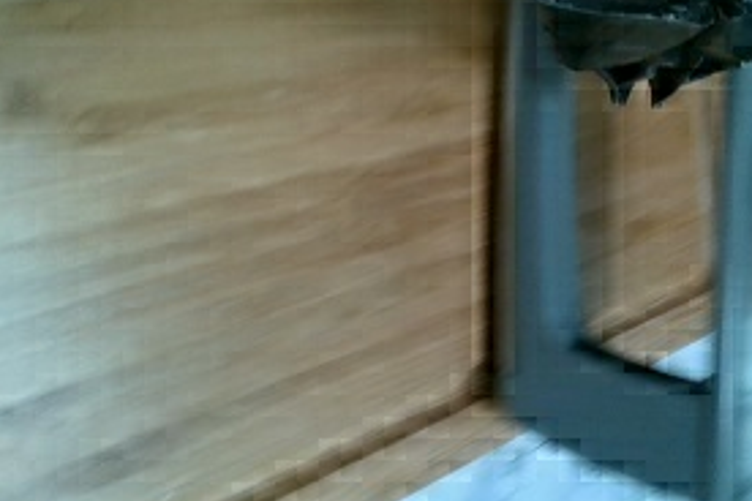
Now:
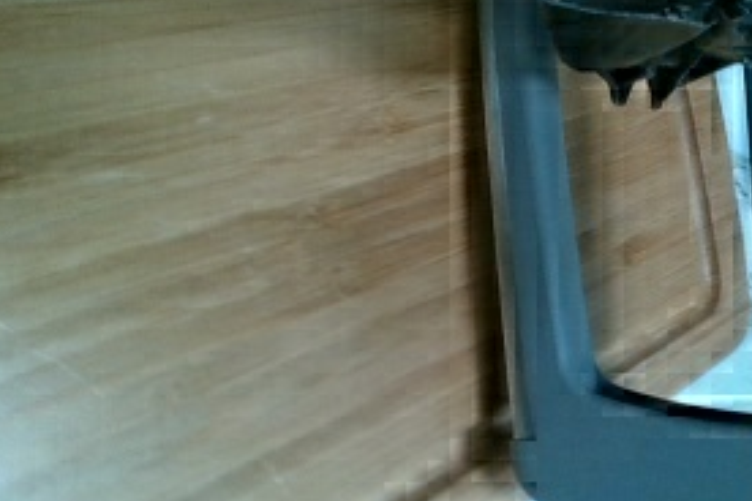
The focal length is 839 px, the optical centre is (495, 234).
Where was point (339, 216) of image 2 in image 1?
[381, 179]
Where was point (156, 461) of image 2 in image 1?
[220, 367]
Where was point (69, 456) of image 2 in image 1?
[154, 356]
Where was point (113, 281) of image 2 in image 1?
[195, 220]
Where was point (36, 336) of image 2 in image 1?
[134, 259]
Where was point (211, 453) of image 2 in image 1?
[263, 365]
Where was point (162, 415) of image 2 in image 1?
[227, 331]
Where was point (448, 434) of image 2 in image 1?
[459, 370]
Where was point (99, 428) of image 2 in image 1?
[178, 337]
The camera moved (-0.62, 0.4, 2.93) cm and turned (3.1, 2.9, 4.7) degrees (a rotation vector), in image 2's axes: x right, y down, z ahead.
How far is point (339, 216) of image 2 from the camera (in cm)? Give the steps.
Match in image 1: (381, 179)
Lens distortion: small
With the camera's turn undone = (381, 179) rotated by (-3.1, -2.9, -4.7) degrees = (335, 235)
Shift in y = 235 − 216 = 19 px
Pixels from centre = 235 − 234 = 1 px
Depth = (focal length × move down − pixels from centre × move ahead) / shift = (839 × 0.4 − 1 × 2.93) / 19 = (335.6 − 2.93) / 19 = 332.67 / 19 = 17.5 cm
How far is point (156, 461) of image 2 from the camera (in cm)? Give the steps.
Match in image 1: (220, 367)
Lens distortion: small
With the camera's turn undone = (220, 367) rotated by (-3.1, -2.9, -4.7) degrees = (183, 441)
Shift in x = 183 − 156 = 27 px
Pixels from centre = 183 − 495 = -312 px
Depth = (focal length × move right − pixels from centre × move ahead) / shift = (839 × (-0.62) − (-312) × 2.93) / 27 = (-520.18 − (-914.16)) / 27 = 393.98 / 27 = 14.6 cm
